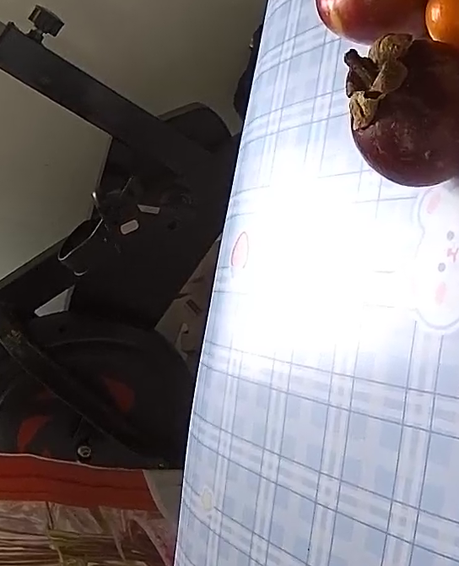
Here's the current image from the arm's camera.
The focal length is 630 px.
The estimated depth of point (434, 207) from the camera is 10.6 in.
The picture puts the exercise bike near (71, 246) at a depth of 34.4 in.
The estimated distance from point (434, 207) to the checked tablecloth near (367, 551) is 6.4 in.
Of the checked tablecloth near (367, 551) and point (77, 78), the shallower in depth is the checked tablecloth near (367, 551).
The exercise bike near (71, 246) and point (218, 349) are 20.2 in apart.
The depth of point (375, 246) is 11.8 in.
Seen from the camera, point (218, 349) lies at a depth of 16.4 in.
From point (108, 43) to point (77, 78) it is 13.0 in.
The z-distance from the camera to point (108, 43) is 46.2 in.
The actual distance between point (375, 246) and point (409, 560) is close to 5.9 in.
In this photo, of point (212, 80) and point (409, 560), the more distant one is point (212, 80).
